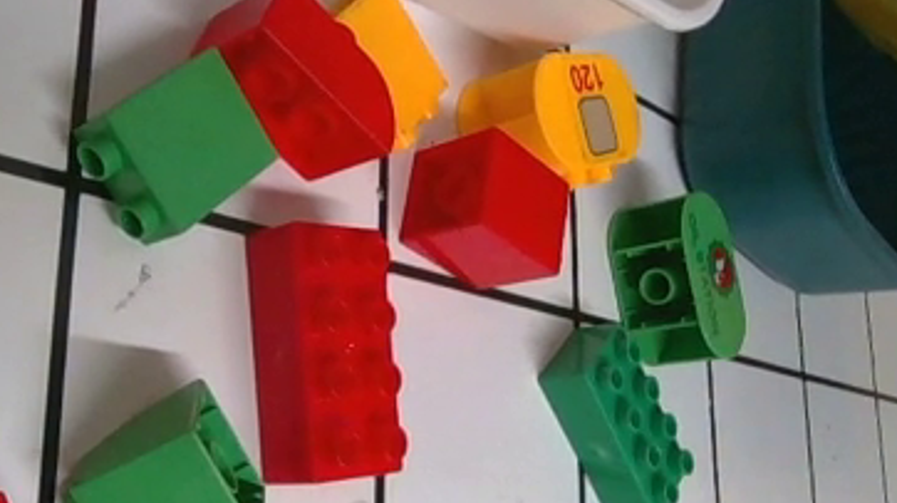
How wide does the green brick at pixel (182, 144) measure? Answer in cm. A rough figure will do. Digits only.
Answer: 4
